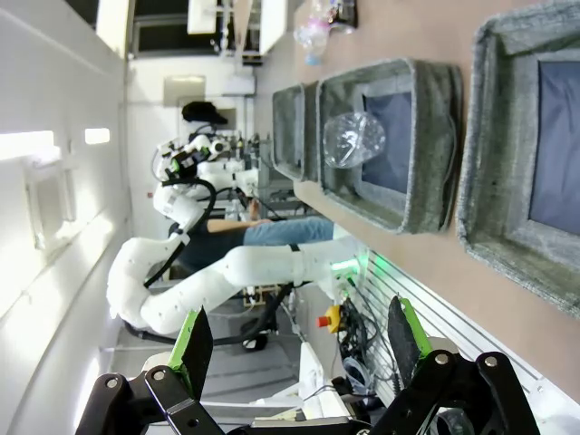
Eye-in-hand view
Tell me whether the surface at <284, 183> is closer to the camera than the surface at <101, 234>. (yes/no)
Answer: Yes.
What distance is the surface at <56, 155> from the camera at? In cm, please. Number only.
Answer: 261
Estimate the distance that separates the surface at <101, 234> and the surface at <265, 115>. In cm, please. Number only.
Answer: 293
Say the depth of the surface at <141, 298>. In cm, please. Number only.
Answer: 85
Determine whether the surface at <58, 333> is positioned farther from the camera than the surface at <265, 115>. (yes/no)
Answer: No.
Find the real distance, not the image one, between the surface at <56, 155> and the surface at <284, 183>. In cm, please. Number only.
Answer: 227
